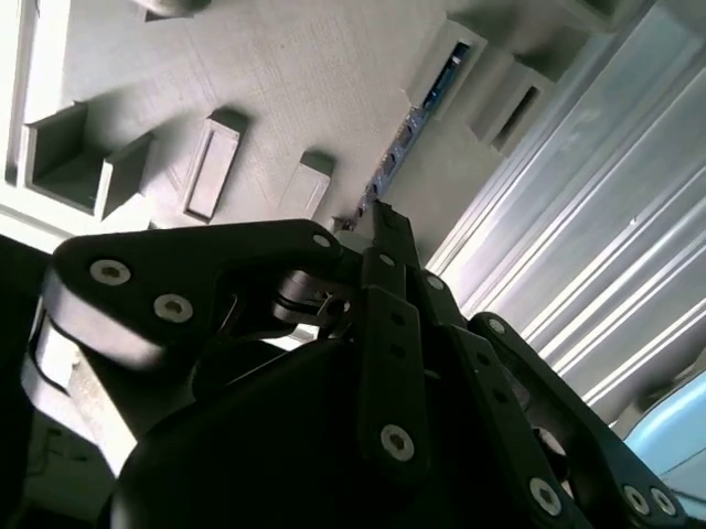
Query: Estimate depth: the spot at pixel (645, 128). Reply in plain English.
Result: Around 214mm.
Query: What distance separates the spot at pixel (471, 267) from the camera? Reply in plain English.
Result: Depth: 259mm.
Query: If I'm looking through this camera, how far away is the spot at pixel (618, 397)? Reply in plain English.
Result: Maybe 312mm.
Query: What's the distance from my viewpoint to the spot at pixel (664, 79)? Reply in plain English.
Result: It's roughly 201mm from the lens.
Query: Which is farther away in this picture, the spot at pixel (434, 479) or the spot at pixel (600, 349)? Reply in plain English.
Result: The spot at pixel (600, 349), by depth.
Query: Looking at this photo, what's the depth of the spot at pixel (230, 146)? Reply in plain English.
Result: 208mm, roughly.
